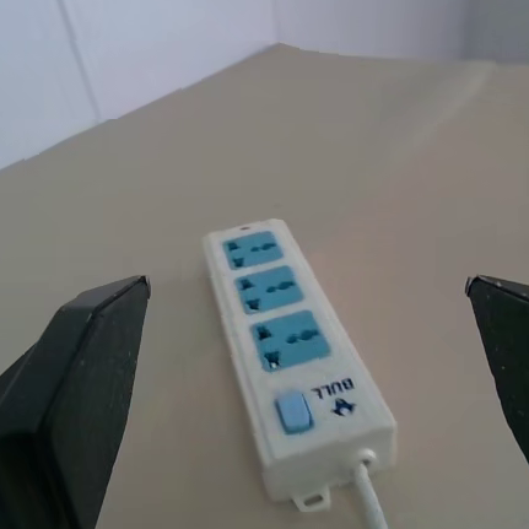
Determine whether the power strip at (x=324, y=427) is wider than 9 centimetres.
a) Yes b) No
b) No
Determine whether the light blue switch at (x=293, y=410) is wider than 2.6 centimetres.
a) No b) Yes
a) No
